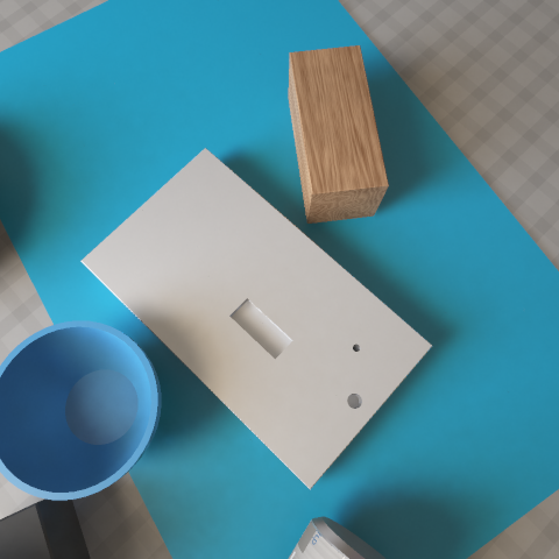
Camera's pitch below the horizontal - 75 deg
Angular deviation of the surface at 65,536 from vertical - 0 deg
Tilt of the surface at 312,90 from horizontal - 0 deg
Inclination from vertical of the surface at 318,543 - 32 deg
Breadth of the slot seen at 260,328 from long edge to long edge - 1.6 centimetres
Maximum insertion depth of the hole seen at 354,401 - 1.2 centimetres
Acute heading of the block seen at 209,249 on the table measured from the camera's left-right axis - 43 deg
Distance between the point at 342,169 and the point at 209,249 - 10.1 centimetres
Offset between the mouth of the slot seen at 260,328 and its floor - 0.6 centimetres
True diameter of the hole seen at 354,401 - 0.9 centimetres
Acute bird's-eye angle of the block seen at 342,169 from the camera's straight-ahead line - 7 deg
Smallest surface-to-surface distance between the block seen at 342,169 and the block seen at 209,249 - 1.4 centimetres
